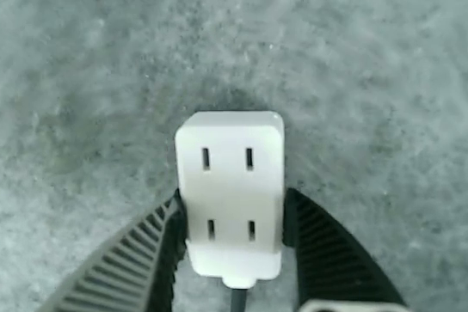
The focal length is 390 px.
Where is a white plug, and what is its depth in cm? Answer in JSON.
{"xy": [230, 152], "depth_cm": 10.3}
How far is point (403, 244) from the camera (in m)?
0.13
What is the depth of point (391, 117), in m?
0.12
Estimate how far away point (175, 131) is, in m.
0.13
